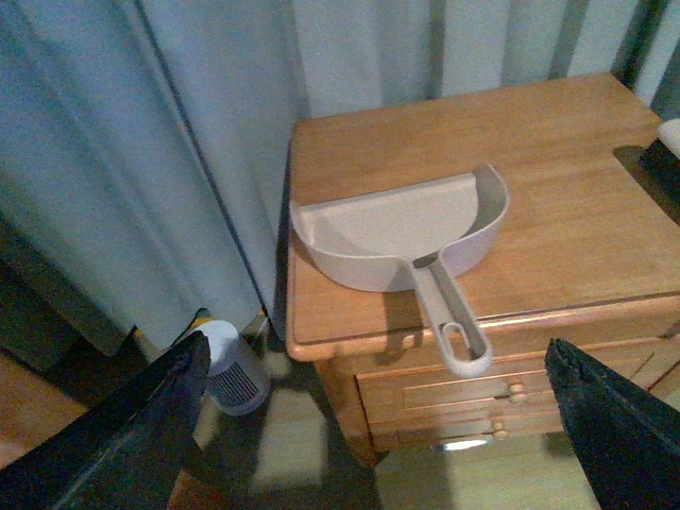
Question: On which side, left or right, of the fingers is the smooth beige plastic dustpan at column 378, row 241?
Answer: right

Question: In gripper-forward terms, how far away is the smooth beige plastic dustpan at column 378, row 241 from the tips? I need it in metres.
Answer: 0.325

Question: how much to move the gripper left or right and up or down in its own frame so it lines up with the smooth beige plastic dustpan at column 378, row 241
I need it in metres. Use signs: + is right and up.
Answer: [0.033, -0.140]

